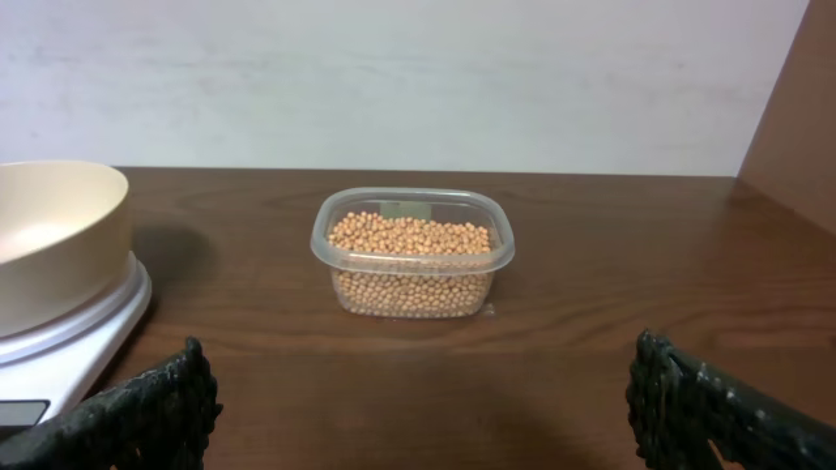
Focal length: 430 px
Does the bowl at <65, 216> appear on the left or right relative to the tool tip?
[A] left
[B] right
[A]

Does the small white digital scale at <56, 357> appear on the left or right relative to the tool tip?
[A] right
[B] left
[B]

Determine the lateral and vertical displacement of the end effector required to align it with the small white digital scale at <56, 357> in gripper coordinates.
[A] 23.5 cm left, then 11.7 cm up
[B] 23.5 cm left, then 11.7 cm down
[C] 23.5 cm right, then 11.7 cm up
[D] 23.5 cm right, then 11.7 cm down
[B]

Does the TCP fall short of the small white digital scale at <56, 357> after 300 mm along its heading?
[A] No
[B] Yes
[A]

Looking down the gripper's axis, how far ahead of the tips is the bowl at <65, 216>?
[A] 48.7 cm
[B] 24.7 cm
[B]

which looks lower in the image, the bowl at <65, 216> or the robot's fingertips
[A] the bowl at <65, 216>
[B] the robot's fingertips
[B]

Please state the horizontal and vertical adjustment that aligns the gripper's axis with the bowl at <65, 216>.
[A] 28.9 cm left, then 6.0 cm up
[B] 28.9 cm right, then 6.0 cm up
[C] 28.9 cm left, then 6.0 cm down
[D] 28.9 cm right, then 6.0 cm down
[C]

